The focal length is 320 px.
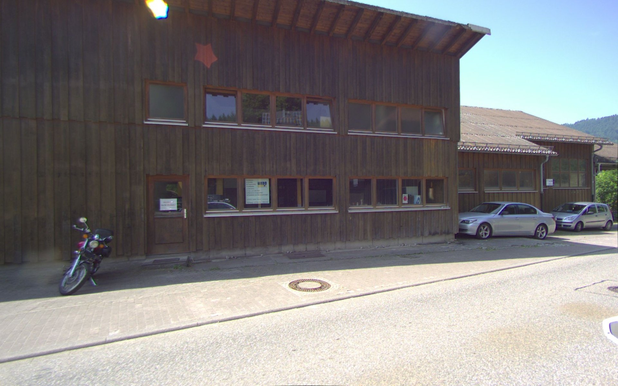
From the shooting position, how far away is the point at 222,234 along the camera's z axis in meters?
8.89

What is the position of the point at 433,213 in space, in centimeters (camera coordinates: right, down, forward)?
(437, 61, 1130)

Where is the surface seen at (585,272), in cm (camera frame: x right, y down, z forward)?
(594, 160, 686)

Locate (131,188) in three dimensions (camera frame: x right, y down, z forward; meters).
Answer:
(-4.63, -0.16, 8.16)

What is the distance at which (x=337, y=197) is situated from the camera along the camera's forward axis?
10.1 metres

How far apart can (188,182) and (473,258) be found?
784 cm

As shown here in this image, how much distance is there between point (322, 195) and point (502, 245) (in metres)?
7.25

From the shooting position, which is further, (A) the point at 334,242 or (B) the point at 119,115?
(A) the point at 334,242

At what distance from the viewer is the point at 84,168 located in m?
7.80

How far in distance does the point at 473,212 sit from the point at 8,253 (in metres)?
14.3

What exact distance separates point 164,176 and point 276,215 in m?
3.22

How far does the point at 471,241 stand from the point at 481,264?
356 cm

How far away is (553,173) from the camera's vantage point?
20.5 m

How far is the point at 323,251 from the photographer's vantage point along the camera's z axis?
948 centimetres

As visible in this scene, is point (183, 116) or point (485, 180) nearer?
point (183, 116)

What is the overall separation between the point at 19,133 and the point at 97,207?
2297 mm

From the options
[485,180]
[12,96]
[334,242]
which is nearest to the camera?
[12,96]

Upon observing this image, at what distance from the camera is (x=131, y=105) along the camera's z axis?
808 cm

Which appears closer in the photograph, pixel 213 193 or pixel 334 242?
pixel 213 193

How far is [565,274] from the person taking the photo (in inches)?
263

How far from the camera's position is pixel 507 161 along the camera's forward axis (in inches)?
628

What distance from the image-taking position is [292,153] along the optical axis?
956 cm

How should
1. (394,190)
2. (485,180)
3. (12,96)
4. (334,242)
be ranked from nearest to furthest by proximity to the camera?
(12,96)
(334,242)
(394,190)
(485,180)
